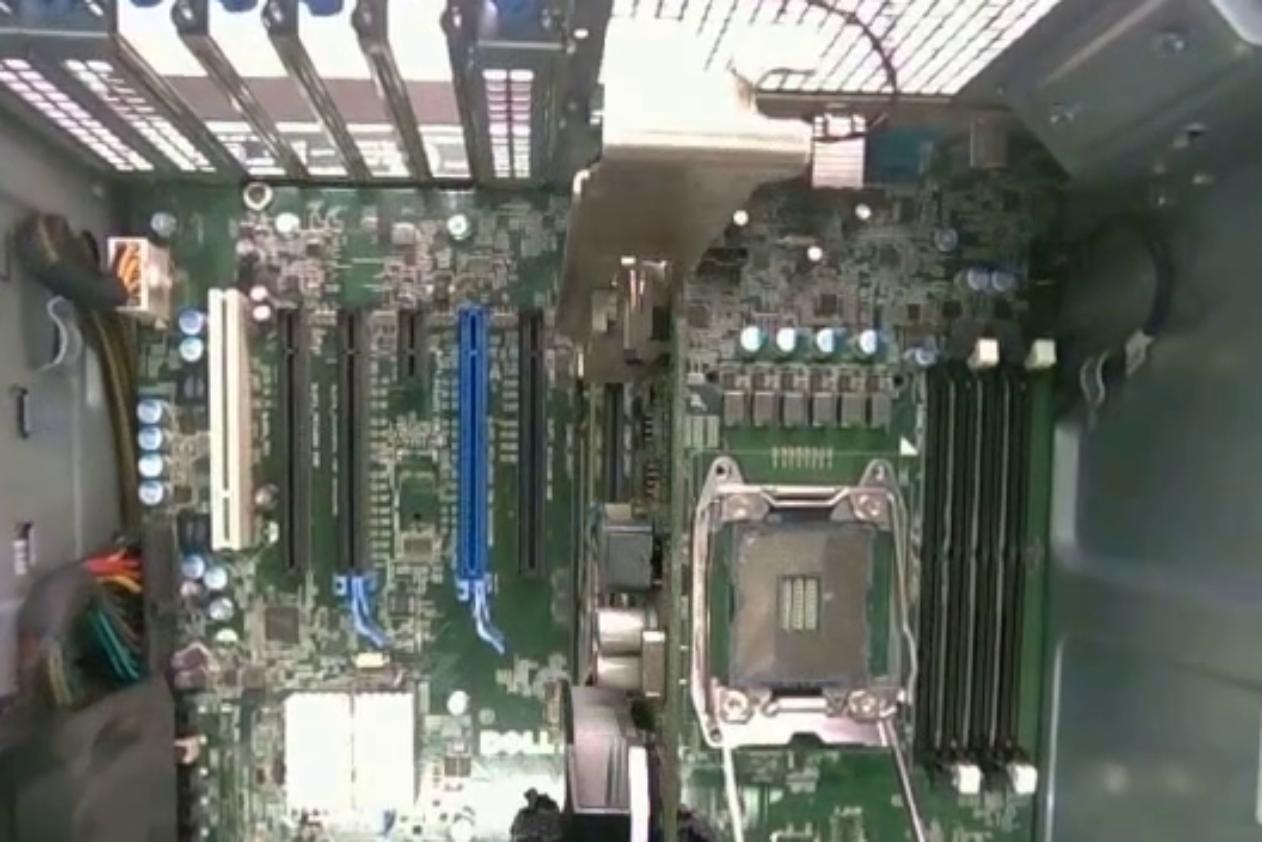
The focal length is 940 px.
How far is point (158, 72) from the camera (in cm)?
23.5
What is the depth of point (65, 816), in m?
0.24
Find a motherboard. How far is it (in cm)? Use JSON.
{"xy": [440, 522], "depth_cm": 32.9}
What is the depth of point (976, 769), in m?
0.33
